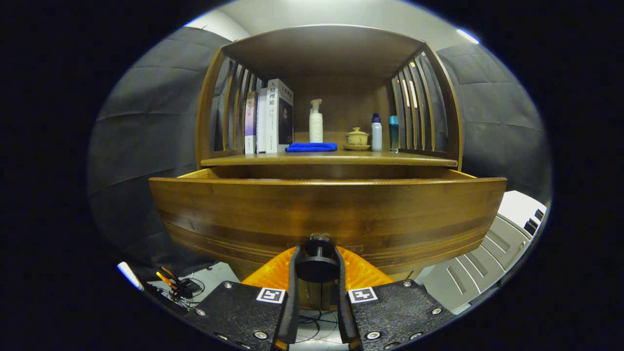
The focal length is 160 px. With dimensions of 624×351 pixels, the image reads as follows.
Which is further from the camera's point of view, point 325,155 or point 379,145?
point 379,145

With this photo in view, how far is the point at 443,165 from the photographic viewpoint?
235 millimetres

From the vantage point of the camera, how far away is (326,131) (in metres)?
0.58

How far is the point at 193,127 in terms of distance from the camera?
686 millimetres

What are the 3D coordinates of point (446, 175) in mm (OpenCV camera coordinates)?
(245, -14, 230)

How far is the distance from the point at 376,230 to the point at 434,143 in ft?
1.06

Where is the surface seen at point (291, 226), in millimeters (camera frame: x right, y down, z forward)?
(-25, 49, 148)

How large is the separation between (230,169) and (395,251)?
35.3 cm

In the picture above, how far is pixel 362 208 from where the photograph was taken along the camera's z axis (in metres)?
0.14

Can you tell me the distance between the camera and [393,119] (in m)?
0.45

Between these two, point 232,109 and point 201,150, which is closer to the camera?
point 201,150

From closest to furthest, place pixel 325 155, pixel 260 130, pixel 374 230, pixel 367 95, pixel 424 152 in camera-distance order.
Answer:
pixel 374 230
pixel 325 155
pixel 424 152
pixel 260 130
pixel 367 95

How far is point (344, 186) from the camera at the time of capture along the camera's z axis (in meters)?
0.14

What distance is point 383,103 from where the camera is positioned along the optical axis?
0.52m

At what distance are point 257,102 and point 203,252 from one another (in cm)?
49.0

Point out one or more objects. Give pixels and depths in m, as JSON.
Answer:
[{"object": "wooden cabinet", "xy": [326, 97], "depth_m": 0.542}, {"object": "countertop", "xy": [414, 158], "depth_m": 0.241}, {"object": "pump bottle", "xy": [316, 122], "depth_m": 0.477}, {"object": "lidded cup", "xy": [357, 137], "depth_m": 0.455}, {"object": "drawer knob", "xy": [317, 265], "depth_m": 0.109}, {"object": "folded blue cloth", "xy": [312, 146], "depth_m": 0.449}]

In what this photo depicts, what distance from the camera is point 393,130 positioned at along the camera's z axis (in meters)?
0.47

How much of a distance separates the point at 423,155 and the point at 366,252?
1.140ft
